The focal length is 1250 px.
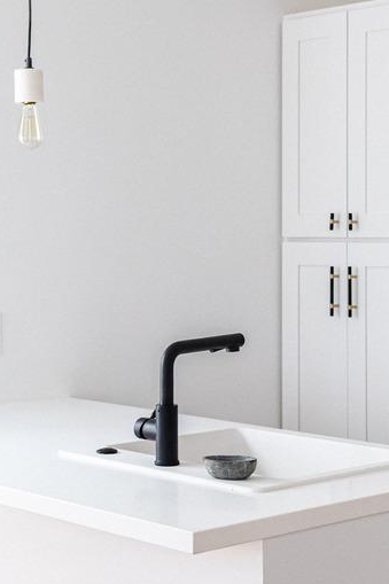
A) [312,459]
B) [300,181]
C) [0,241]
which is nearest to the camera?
[312,459]

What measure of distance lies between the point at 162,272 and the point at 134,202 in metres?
0.24

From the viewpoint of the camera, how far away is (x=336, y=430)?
4075mm

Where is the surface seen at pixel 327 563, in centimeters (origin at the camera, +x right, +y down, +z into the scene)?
(22, 46, 211)

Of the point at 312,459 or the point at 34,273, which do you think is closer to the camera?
the point at 312,459

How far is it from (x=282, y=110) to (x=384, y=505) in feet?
7.28

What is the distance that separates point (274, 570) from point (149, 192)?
1.97 metres

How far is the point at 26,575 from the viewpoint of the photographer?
2.57 metres

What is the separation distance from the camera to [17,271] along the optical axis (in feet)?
11.6

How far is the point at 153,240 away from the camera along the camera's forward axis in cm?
385

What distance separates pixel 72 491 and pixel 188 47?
2.00 metres

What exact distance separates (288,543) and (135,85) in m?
2.04

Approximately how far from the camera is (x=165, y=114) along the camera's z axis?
3864 mm

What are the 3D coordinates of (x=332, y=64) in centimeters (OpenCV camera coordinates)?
(45, -74, 401)

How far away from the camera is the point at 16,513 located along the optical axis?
2606 mm

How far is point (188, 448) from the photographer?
114 inches

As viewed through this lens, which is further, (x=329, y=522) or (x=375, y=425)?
(x=375, y=425)

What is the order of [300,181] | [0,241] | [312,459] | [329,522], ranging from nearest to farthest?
[329,522]
[312,459]
[0,241]
[300,181]

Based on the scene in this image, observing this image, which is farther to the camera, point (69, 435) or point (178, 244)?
point (178, 244)

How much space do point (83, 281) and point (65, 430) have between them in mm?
761

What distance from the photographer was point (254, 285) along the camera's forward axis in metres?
4.14

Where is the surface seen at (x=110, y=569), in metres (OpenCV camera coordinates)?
(-0.15, 0.51, 2.36)

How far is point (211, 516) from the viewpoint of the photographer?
2025 mm
